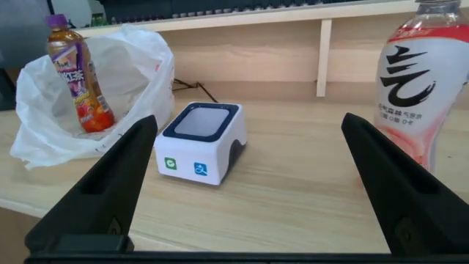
Measured in 3D, the distance from the pink bottle at 421,95 to the scanner at 201,139 is two hundred twenty-four millimetres.
The scanner at 201,139 sits three hundred three millimetres from the camera.
The camera's distance to the pink bottle at 421,95 comes out to one hundred ninety-eight millimetres.
The width of the scanner at 201,139 is one hundred nineteen millimetres.
